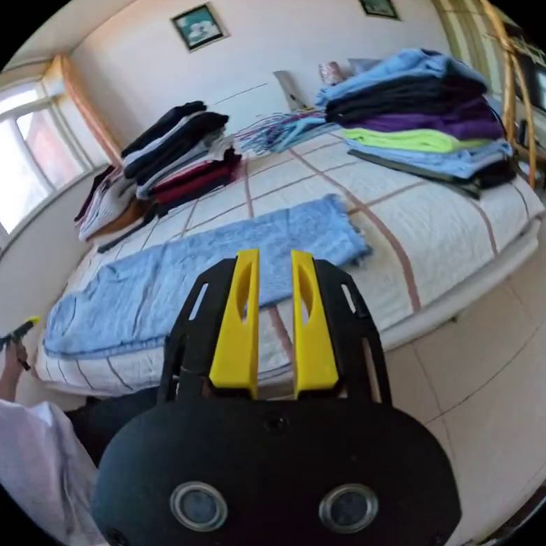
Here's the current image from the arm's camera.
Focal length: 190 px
1. Distance of the surface at (185, 230) from the lens (millimetres)?
Approximately 521 mm.
2. how far between the surface at (404, 291) and the surface at (236, 393)
(Unit: millimetres)
Approximately 275 mm.
3. Camera distance of the surface at (348, 409) (millimetres)?
Approximately 45 mm.
4. Which would the camera see as farther away: the surface at (378, 304) or the surface at (236, 393)?
The surface at (378, 304).
5. Estimate the camera's range to the surface at (453, 254). (Unit: millimetres)
Approximately 220 mm.
6. Answer this for the image: the surface at (348, 178) closer to the camera than the surface at (404, 291)?
No.
